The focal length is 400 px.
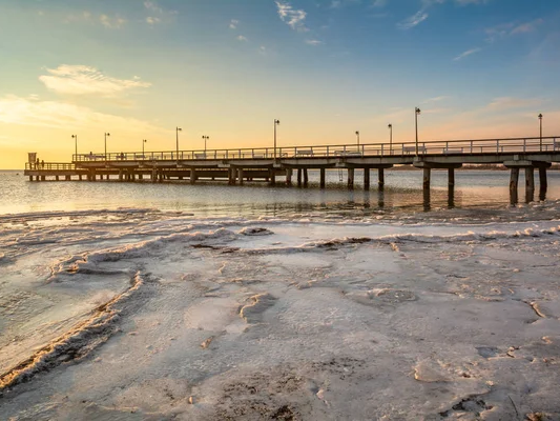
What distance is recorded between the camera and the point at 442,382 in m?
3.23

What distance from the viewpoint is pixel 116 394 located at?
3088mm

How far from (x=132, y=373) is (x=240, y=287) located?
2772 millimetres

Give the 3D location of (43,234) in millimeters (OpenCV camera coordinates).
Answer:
(-6860, 687, 11562)

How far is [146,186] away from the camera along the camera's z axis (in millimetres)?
48726

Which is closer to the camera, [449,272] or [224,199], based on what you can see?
[449,272]

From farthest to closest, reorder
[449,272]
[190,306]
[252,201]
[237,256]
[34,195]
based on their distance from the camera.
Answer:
[34,195], [252,201], [237,256], [449,272], [190,306]

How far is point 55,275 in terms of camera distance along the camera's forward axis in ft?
22.3

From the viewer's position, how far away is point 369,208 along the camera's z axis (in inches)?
839

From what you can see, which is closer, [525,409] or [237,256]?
[525,409]

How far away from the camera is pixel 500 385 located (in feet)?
10.4

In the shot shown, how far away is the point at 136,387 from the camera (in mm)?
3187

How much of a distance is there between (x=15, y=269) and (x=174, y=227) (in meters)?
5.85

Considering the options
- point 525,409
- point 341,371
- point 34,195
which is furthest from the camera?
point 34,195

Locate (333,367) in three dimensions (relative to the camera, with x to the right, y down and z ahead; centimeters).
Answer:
(47, 137, 350)

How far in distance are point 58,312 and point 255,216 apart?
476 inches

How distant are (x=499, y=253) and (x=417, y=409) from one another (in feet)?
22.9

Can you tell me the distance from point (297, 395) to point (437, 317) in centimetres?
240

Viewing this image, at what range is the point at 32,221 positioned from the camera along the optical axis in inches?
590

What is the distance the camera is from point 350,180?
45.1 metres

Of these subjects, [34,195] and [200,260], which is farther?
[34,195]

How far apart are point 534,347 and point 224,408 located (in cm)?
303

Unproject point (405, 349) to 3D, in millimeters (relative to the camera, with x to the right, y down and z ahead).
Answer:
(1198, 1335, 3853)
